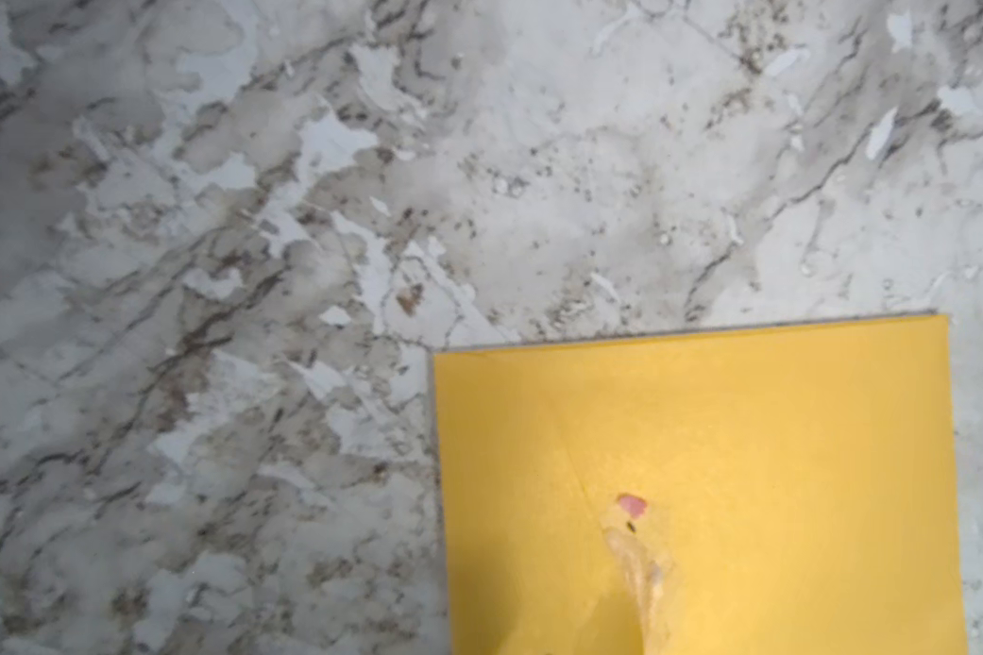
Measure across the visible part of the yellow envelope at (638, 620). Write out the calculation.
True span ≈ 10.9 cm
Edge pixels: (453, 634), (962, 596)
Span in the image = √((962 − 453)² + (634 − 596)²) = 510 px
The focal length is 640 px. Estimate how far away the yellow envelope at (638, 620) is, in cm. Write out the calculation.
Distance from the camera = focal length × true span ÷ span in the image = 640 × 10.9 ÷ 510 = 13.7 cm
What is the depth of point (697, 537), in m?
0.126
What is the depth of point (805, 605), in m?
0.131
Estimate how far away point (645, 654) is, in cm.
12.4
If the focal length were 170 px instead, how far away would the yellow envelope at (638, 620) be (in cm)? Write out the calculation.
Distance from the camera = focal length × true span ÷ span in the image = 170 × 10.9 ÷ 510 = 3.6 cm
